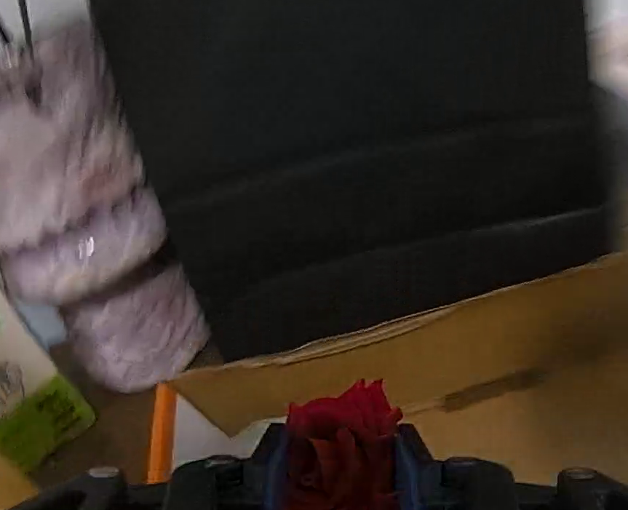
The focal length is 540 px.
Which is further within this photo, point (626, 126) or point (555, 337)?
point (555, 337)

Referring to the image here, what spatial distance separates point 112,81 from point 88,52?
22mm

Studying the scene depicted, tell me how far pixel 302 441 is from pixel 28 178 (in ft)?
0.724

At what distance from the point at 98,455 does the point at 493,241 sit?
0.925ft

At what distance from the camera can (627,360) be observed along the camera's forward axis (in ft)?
0.877

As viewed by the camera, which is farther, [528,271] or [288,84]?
[528,271]

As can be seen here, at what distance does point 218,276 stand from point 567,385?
209mm

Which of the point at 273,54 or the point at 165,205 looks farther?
the point at 165,205

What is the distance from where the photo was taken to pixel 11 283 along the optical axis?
29.0 cm

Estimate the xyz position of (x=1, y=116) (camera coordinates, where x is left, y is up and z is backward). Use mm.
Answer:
(161, 75, -240)

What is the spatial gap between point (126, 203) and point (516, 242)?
22.9cm

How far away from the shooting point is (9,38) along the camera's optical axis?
23.3 cm

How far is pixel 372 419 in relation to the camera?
12.8 centimetres

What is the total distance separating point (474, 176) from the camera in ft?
0.947

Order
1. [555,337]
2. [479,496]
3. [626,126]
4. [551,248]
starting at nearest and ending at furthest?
[479,496] < [626,126] < [555,337] < [551,248]

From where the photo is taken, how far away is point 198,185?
28.7 cm

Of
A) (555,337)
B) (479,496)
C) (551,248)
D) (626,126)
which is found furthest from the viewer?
(551,248)

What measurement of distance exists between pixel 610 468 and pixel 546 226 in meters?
0.148

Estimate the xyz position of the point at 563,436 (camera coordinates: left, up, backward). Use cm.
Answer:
(-12.6, -9.0, -24.1)

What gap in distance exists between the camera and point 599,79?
0.251 meters

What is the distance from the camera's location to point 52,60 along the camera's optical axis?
0.797ft

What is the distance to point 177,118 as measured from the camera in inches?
10.52

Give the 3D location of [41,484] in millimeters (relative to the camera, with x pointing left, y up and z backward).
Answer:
(184, -146, -303)
